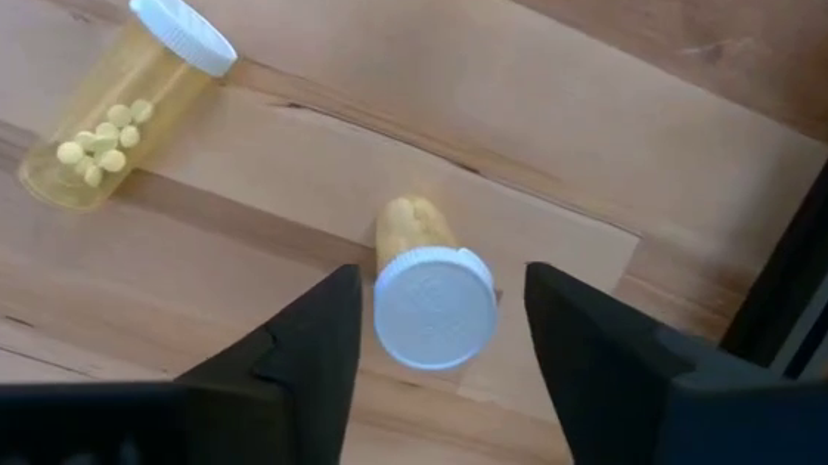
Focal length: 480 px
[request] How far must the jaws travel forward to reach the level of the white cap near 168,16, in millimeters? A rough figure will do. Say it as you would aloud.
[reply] twenty-nine millimetres
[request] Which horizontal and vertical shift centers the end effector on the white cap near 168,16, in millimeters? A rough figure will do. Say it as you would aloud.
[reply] left sixty-nine millimetres, up fifty-seven millimetres
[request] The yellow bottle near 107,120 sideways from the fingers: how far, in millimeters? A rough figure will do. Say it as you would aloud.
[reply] left one hundred millimetres
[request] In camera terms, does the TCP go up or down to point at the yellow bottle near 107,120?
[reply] up
